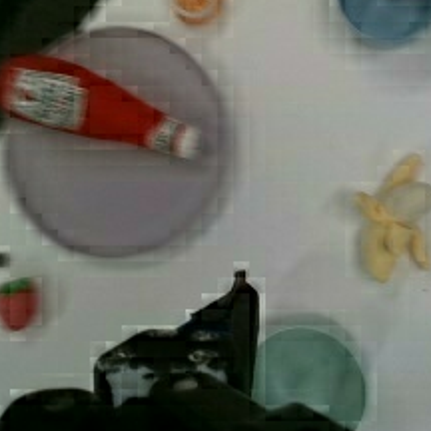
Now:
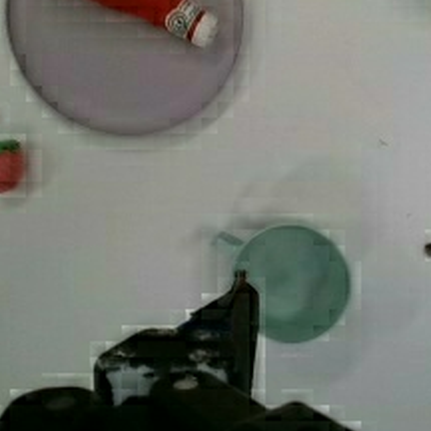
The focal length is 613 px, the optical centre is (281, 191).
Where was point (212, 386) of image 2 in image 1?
on the gripper
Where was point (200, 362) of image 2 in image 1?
on the gripper
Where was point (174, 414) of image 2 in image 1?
on the gripper
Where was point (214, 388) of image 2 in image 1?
on the gripper
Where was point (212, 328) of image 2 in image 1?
on the gripper
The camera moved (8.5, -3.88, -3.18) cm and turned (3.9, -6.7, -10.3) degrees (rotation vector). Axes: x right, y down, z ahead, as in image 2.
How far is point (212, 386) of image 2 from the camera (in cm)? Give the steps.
Same point in image 1: it moves with the camera, so can't triangulate
Depth by eye ≈ 10.1 cm
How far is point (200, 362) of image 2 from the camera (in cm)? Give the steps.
Same point in image 1: it moves with the camera, so can't triangulate
Depth by eye ≈ 11.2 cm
